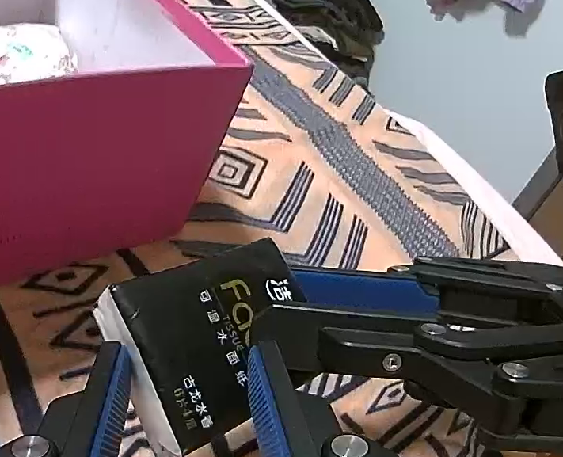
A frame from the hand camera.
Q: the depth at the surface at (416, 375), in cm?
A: ~11.3cm
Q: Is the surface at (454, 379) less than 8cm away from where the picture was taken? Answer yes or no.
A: no
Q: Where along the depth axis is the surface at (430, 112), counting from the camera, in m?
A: ~1.478m
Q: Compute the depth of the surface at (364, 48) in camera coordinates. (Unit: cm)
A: ~149.6cm
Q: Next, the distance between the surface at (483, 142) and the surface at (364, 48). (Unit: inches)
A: ~18.5in
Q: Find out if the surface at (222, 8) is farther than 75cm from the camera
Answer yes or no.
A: no
